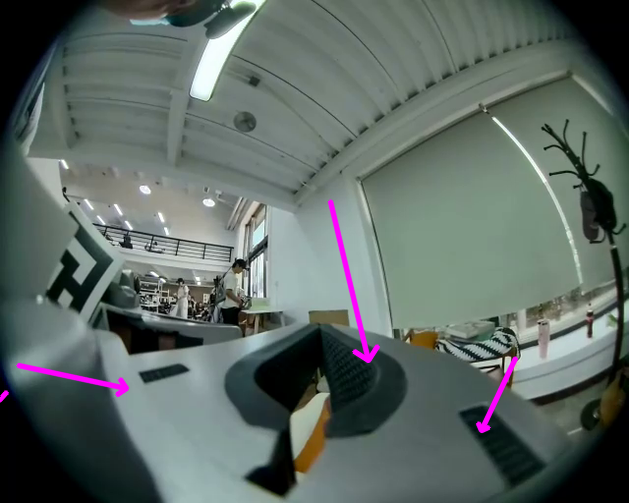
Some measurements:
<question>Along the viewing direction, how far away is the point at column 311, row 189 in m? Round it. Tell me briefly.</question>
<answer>The camera is 2.1 m from the point at column 311, row 189.</answer>
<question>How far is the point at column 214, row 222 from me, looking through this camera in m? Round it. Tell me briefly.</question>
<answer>Close to 6.3 m.</answer>
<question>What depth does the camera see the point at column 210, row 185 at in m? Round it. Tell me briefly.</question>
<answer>Around 1.6 m.</answer>
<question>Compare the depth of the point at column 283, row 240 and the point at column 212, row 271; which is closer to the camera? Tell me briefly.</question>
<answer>That's the point at column 283, row 240.</answer>
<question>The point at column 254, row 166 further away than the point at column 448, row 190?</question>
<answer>Yes.</answer>
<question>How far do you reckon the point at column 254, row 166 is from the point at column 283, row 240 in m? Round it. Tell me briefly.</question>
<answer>They're about 1.4 m apart.</answer>
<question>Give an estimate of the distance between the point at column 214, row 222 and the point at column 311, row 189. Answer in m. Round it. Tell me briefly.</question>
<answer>Somewhere around 6.5 m.</answer>
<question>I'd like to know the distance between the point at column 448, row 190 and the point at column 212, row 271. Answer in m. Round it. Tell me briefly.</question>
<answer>About 7.9 m, straight-line.</answer>
